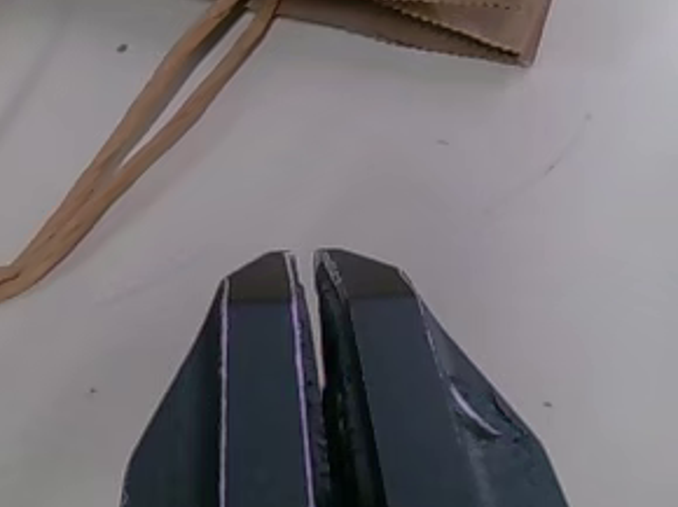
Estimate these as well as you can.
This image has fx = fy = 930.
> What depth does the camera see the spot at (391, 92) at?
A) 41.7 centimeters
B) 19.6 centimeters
B
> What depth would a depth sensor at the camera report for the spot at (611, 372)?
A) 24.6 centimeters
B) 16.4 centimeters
B
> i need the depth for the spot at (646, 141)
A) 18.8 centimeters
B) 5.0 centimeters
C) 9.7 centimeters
A
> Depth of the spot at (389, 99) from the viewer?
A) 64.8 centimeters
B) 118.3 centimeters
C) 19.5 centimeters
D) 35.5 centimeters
C
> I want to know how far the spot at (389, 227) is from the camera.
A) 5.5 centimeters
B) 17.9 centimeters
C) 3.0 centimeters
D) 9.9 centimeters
B
